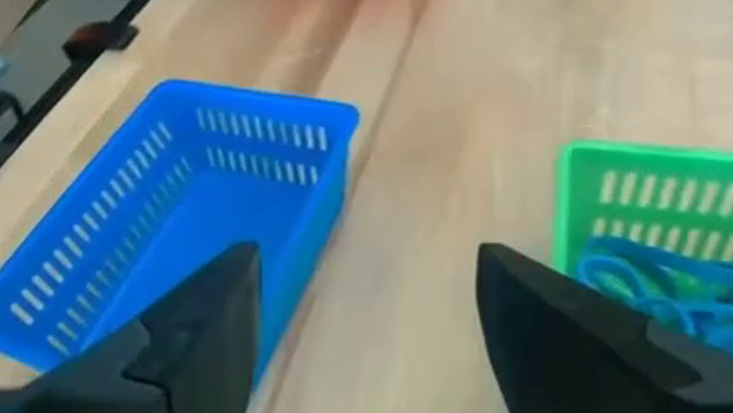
Is a right pan the correct fix for the green basket at (706,203) being off-centre?
Answer: yes
If this photo were rotated 180 degrees, would the blue basket at (216,172) end up right of centre?
Answer: yes
